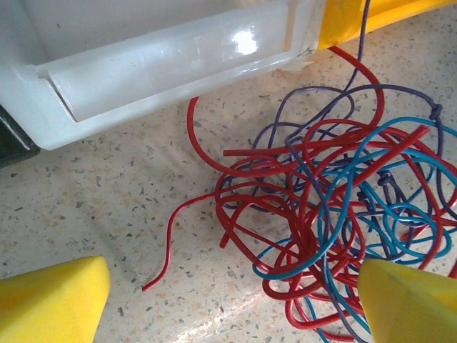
1. Identify whether the white bin at pixel <88, 66> is left or right of the gripper in the image.
(a) left
(b) right
a
2. how about the white bin at pixel <88, 66>, up or down from the gripper's centerline in the gripper cam?
(a) down
(b) up
b
3. Would the gripper still be short of the white bin at pixel <88, 66> after advancing 3.5 centimeters in the direction it points?
(a) Yes
(b) No
b
